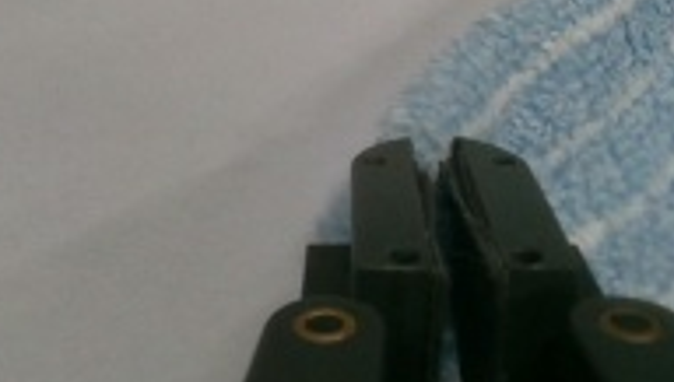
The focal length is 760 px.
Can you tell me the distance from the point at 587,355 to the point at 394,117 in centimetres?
6.7

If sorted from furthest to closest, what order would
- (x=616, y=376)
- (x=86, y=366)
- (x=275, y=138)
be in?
(x=275, y=138), (x=86, y=366), (x=616, y=376)

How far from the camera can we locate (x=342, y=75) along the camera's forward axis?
13.6cm

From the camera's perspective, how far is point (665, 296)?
106 mm

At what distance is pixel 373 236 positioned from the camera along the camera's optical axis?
81 mm

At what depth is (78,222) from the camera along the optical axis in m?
0.115

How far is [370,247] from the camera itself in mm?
79

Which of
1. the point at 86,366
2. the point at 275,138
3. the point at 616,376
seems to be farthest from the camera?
the point at 275,138

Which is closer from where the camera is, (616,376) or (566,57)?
(616,376)

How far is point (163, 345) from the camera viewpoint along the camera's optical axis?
110 mm

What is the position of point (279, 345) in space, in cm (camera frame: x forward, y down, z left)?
(6.7, 1.3, 0.5)

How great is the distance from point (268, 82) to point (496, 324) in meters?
0.071

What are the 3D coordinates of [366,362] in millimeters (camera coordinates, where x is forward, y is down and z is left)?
(65, 14, -3)

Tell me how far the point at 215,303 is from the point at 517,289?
5.4 cm

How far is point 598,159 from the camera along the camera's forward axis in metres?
0.117

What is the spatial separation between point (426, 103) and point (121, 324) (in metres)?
0.057

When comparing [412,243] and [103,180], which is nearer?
[412,243]

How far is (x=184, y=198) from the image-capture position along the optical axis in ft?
0.395

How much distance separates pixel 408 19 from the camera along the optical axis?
0.475 feet

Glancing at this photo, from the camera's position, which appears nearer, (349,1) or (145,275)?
(145,275)

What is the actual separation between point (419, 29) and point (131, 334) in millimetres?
76

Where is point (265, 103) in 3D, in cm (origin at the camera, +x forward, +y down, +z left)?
(13.1, -1.5, 1.2)

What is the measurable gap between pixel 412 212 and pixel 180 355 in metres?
0.044
